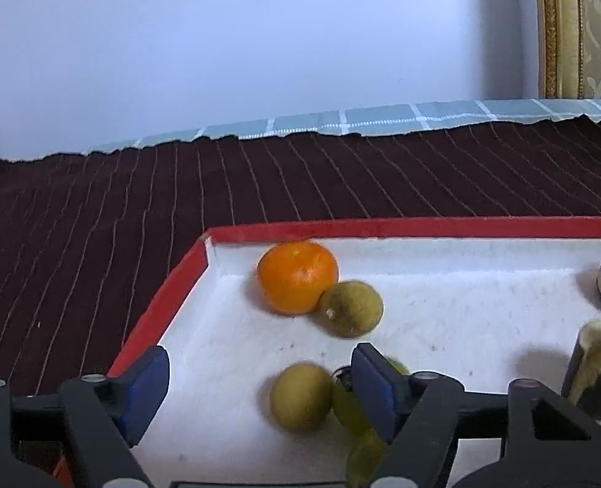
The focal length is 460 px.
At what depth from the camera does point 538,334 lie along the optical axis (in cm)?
21.1

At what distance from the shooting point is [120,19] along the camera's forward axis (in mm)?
751

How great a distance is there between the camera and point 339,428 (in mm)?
187

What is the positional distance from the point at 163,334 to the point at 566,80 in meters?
0.684

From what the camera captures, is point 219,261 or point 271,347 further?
point 219,261

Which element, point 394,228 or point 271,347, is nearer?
point 271,347

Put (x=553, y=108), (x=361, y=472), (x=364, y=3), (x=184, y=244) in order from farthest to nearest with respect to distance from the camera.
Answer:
(x=364, y=3) → (x=553, y=108) → (x=184, y=244) → (x=361, y=472)

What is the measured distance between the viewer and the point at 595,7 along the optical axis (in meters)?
0.528

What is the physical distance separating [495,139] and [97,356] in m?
0.406

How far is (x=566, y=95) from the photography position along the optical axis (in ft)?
1.998

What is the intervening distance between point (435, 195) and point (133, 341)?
0.830 ft

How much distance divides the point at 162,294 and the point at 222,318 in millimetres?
41

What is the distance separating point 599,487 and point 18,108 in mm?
1131

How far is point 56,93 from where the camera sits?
850mm

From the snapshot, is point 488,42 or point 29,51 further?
point 29,51

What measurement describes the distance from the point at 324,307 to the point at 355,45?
0.636 metres

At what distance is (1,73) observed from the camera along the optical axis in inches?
32.72

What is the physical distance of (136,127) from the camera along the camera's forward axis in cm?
87.6

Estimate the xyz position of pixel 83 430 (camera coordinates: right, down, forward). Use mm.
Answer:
(-40, 35, 73)

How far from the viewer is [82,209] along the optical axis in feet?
1.346

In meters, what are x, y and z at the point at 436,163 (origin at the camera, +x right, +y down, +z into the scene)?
(0.123, -0.072, 0.396)

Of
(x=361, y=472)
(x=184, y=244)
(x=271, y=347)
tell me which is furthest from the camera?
(x=184, y=244)

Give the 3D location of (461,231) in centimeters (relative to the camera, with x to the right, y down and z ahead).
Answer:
(9.1, -0.7, 24.9)
